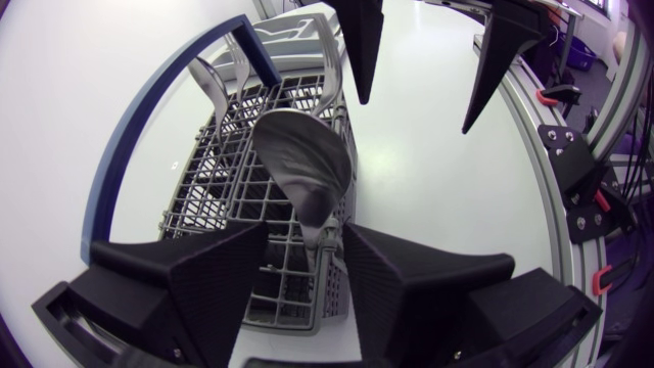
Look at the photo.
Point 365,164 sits 29.1 centimeters from the camera.
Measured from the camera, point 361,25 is 12.3 centimeters away.
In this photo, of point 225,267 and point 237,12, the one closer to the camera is point 225,267.
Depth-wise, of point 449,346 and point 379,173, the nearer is point 449,346.
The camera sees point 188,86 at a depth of 64.3 centimeters.
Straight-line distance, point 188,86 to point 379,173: 67.5 centimeters.
